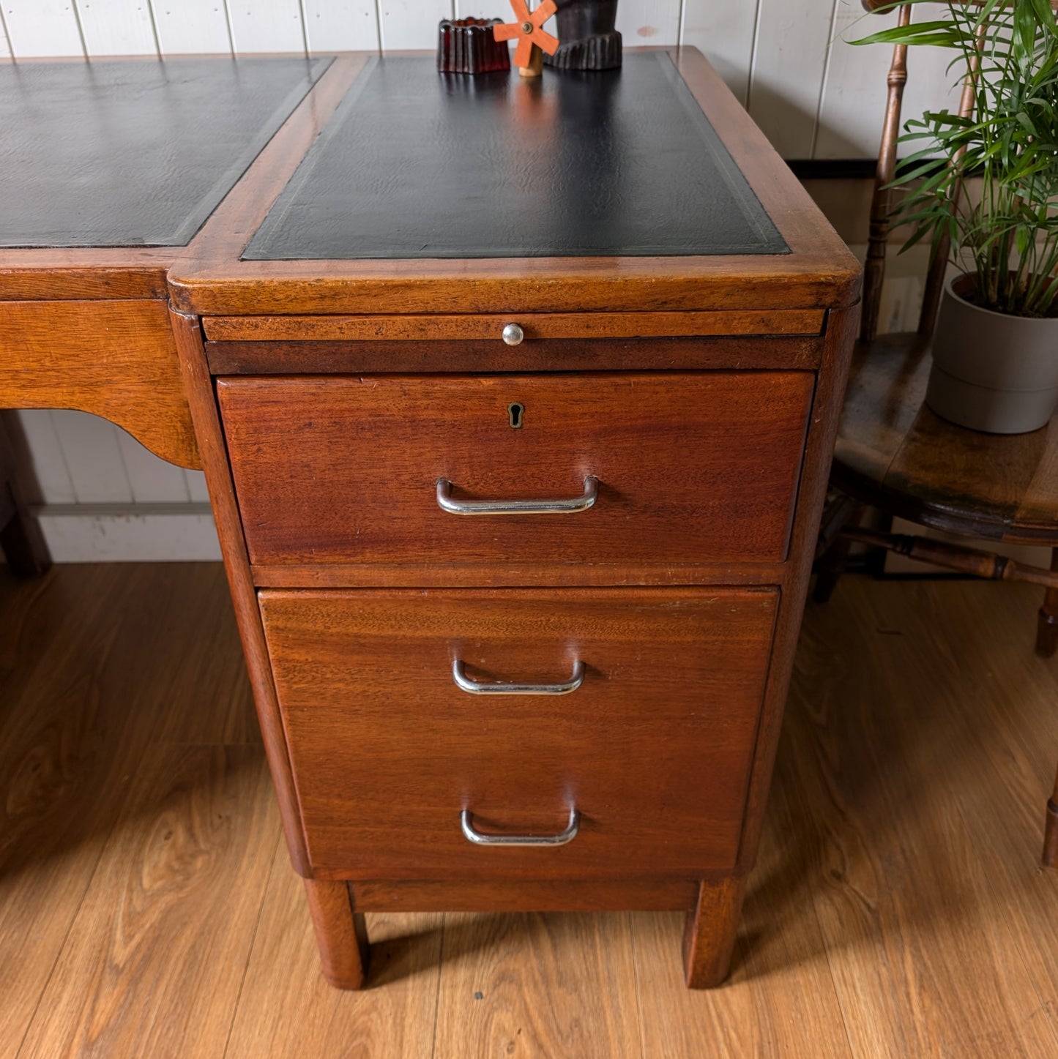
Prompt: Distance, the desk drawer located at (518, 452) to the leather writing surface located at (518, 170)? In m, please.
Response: 0.249

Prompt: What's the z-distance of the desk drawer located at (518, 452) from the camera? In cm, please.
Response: 103.3

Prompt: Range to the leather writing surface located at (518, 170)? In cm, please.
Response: 115.5

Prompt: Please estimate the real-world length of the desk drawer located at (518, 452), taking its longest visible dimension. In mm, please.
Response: 379

